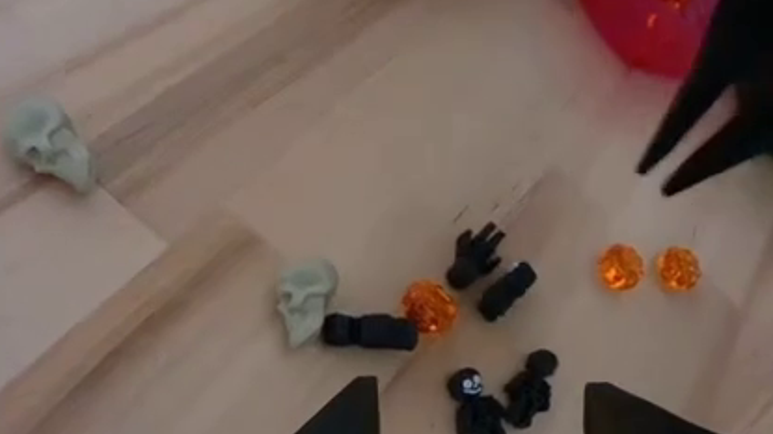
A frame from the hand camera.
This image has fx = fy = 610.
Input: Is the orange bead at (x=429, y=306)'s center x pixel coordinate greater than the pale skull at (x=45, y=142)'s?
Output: yes
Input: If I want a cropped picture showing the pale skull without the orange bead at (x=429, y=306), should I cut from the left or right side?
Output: right
